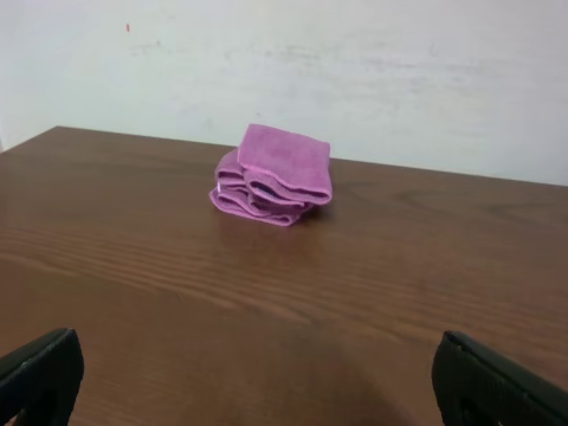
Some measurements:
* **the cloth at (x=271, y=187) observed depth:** 41cm.
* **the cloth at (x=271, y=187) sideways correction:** Right 2cm.
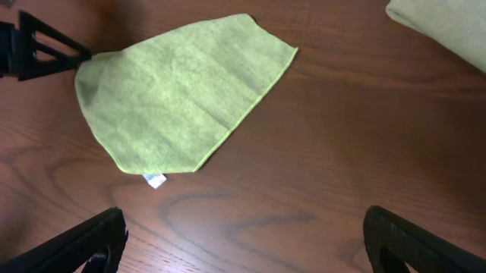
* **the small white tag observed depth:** 35cm.
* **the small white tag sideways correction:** Left 12cm.
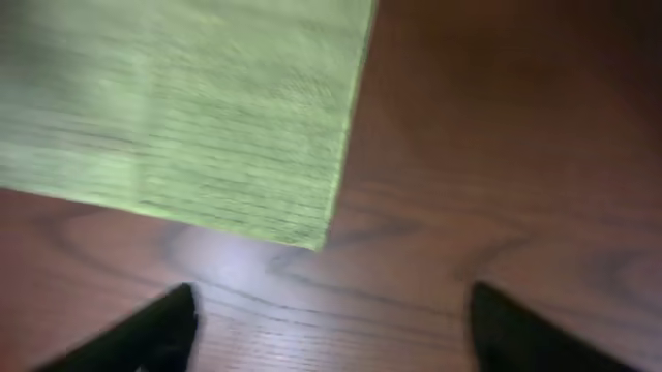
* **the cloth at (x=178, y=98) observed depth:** 25cm.
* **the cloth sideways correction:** Left 11cm.
